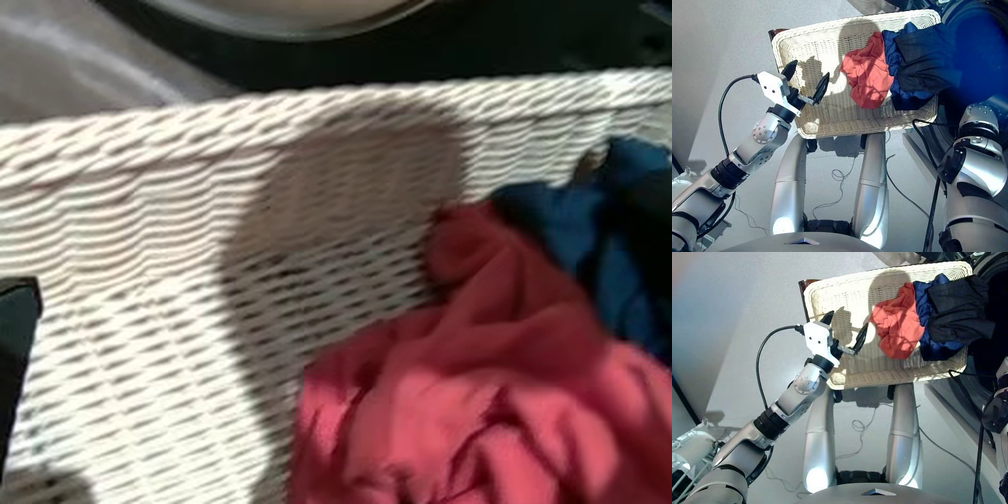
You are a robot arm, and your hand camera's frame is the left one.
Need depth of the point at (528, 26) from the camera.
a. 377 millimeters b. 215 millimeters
a.
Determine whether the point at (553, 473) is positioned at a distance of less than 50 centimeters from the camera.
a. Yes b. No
a.
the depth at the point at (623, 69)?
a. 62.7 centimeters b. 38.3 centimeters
b.
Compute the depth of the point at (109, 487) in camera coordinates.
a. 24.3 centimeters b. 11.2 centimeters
a.
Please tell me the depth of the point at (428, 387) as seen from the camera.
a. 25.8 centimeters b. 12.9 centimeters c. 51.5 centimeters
a.
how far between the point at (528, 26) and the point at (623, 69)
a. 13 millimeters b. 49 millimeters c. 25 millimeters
b.
